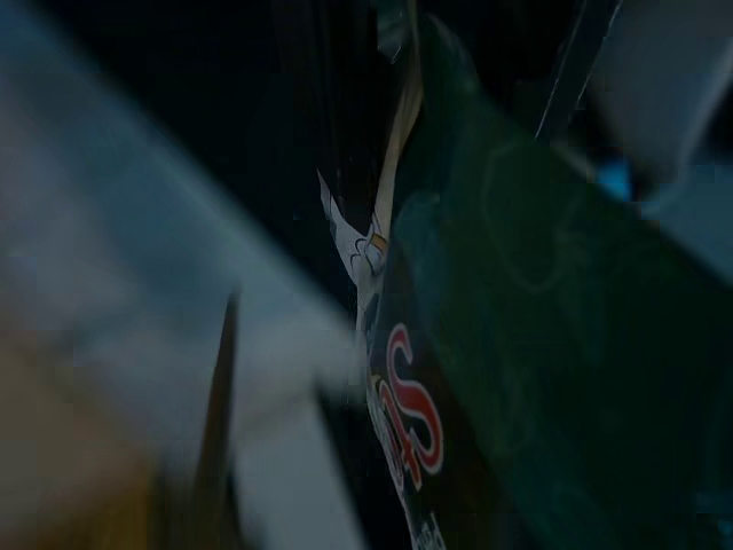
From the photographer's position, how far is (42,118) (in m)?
0.810

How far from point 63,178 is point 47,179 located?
28 millimetres

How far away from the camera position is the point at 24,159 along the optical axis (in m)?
0.825

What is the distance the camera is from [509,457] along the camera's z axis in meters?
0.064

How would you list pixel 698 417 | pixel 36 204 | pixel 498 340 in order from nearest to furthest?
pixel 698 417
pixel 498 340
pixel 36 204

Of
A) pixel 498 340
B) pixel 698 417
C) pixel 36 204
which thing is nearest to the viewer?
pixel 698 417

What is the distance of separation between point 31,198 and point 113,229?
14.6 cm

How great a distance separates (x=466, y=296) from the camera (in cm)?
6.9

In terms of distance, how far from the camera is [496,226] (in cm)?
6.1

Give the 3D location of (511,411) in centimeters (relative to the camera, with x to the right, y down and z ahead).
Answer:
(2.0, 1.8, 6.2)

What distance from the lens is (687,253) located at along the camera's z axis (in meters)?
0.044

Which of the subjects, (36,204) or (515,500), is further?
(36,204)

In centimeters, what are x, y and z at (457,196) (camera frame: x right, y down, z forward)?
(1.3, -1.3, 6.7)

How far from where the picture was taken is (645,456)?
0.048 metres

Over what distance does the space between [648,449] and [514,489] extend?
0.074 ft

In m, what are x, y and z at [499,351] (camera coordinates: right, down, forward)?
(0.019, 0.010, 0.063)

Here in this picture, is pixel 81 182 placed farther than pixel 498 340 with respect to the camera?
Yes

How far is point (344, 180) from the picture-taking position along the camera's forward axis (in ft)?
0.261

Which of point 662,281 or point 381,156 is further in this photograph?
point 381,156

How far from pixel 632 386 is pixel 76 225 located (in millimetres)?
1043

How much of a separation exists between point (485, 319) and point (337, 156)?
36 millimetres

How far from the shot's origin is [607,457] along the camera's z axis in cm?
5.1
